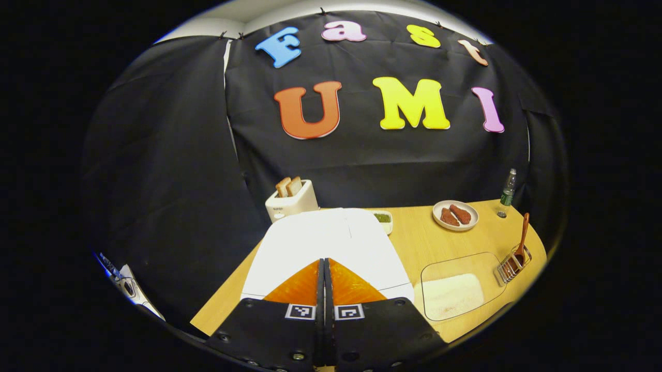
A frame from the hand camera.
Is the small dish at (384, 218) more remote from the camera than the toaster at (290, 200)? yes
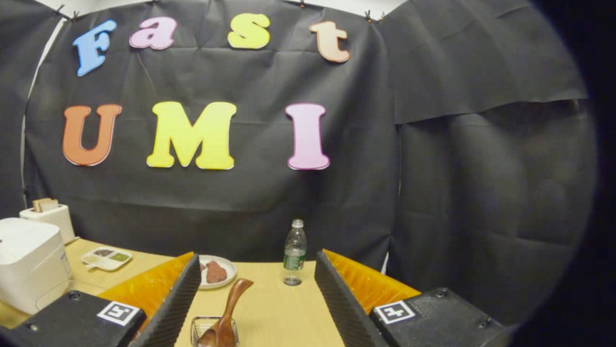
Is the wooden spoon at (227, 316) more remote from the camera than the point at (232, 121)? no
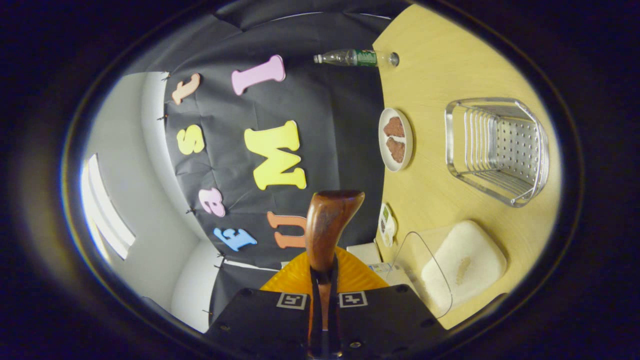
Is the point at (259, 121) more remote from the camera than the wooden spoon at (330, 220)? yes
